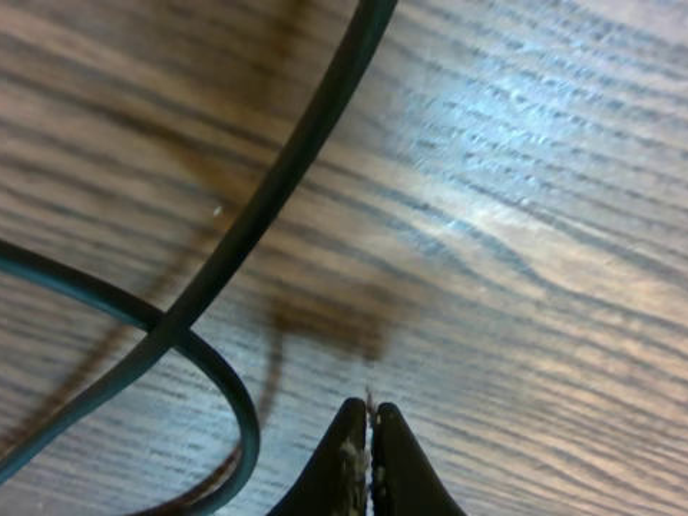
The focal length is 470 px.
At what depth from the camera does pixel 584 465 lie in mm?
118

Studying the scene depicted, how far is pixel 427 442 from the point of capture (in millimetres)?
116

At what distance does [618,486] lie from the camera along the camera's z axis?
120 millimetres

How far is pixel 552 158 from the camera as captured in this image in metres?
0.095

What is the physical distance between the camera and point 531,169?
0.096 m

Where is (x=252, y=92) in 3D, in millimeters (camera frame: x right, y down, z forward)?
(-18, -32, 92)

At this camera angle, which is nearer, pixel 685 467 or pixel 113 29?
pixel 113 29

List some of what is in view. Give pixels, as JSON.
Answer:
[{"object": "thicker black wire", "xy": [275, 188]}]

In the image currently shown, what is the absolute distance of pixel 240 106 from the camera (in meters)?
0.093

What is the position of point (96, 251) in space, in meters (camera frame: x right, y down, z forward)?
(-0.052, -0.001, 0.102)

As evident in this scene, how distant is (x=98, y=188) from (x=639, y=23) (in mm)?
114

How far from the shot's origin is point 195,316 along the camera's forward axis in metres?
0.105

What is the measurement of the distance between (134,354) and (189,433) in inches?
0.94

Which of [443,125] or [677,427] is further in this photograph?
[677,427]

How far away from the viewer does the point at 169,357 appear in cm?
10.9

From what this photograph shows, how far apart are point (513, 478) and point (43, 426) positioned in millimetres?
117

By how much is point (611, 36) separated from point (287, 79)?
0.065 metres

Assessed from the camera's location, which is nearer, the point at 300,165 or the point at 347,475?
the point at 347,475
